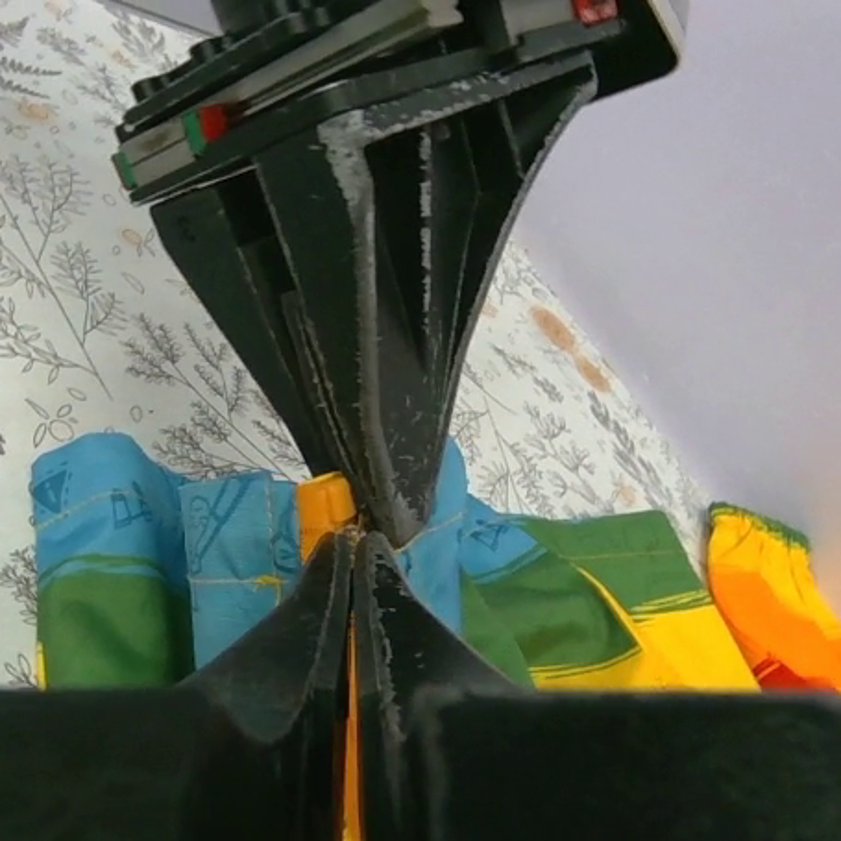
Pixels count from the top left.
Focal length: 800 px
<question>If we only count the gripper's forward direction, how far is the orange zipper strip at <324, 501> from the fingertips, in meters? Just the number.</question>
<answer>0.011</answer>
